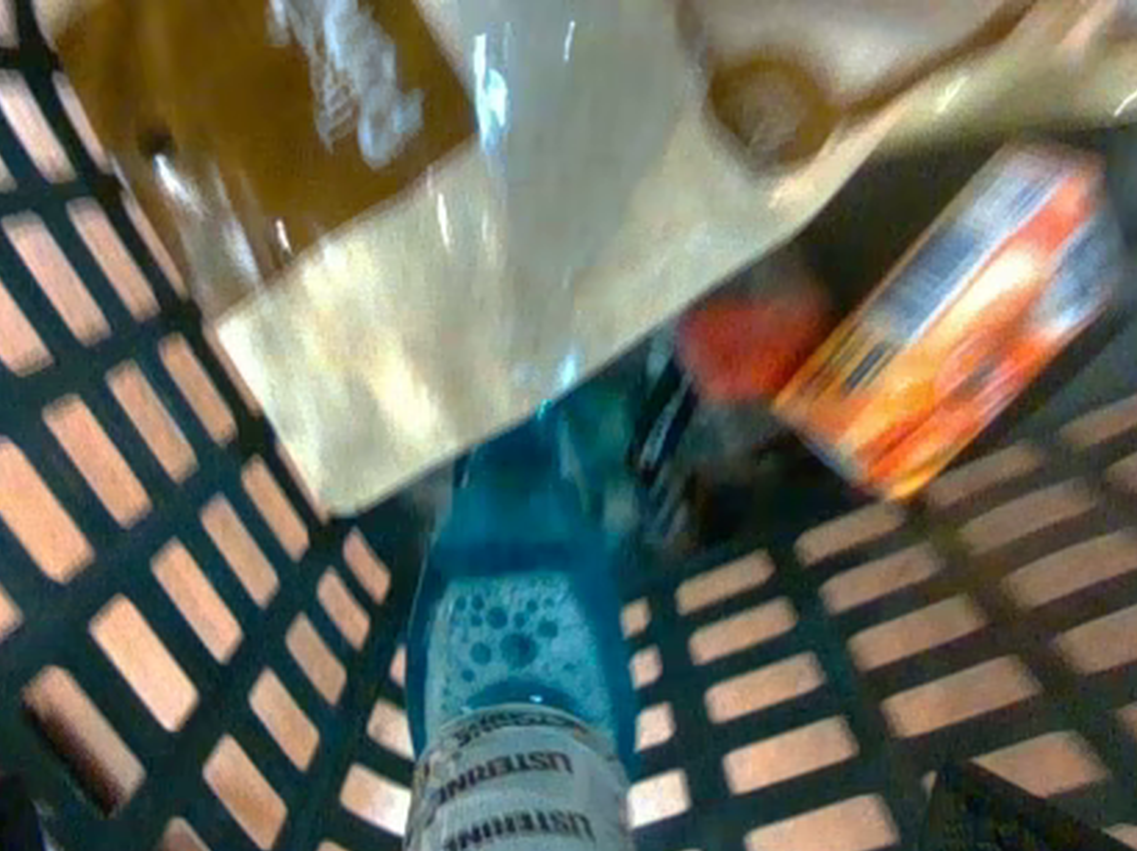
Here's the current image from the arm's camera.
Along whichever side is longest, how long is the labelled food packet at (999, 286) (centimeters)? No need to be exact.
10 cm
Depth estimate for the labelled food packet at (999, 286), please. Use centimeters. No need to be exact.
21 cm
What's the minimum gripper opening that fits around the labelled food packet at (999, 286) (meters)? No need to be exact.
0.04 m
